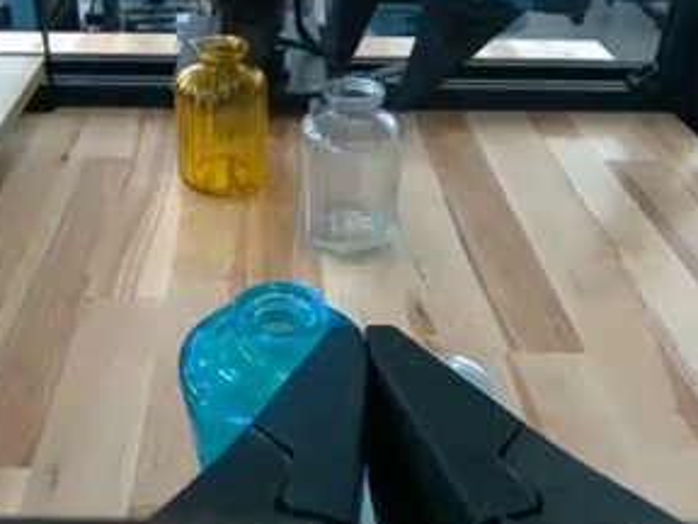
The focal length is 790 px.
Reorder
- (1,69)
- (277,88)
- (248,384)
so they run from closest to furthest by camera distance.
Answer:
1. (248,384)
2. (1,69)
3. (277,88)

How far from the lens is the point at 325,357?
92mm

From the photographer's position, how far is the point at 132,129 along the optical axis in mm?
602

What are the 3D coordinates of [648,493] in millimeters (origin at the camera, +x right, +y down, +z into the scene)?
(126, 98, 345)

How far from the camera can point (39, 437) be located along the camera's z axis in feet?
1.13

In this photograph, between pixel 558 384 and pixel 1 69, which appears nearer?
pixel 558 384

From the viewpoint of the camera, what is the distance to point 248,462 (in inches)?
2.63

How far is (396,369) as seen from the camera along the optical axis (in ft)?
0.29

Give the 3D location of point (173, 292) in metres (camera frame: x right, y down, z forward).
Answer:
(-0.099, 0.017, 0.438)

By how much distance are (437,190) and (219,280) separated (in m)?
0.18

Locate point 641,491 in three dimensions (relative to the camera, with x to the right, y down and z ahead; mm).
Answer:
(123, 97, 344)

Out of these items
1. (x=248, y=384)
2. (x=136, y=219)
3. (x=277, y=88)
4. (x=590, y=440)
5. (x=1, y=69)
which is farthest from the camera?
(x=277, y=88)

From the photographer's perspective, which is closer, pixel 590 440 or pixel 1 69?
pixel 590 440

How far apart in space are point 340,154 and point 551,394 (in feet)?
0.56

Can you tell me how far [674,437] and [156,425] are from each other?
237 millimetres

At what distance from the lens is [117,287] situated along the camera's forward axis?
1.434ft

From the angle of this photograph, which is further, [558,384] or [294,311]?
[558,384]

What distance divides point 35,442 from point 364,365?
11.64 inches

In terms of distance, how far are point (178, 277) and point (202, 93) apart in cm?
12.9

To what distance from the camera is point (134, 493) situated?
0.32 m

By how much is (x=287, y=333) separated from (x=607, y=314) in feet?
0.78

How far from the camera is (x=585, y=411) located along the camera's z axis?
0.38 m

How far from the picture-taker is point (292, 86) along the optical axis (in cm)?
64.0
